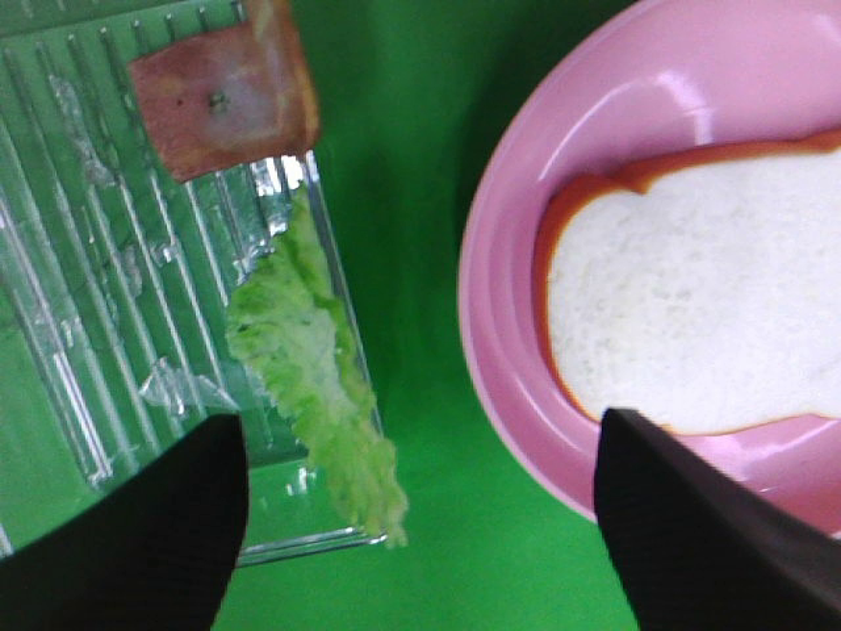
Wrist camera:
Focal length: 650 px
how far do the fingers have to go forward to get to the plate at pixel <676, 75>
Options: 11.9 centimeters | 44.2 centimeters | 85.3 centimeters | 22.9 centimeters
11.9 centimeters
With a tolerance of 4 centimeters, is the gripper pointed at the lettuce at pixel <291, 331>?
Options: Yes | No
No
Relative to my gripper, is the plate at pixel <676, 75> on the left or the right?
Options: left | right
right
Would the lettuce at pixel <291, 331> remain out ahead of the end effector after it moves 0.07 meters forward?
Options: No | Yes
Yes
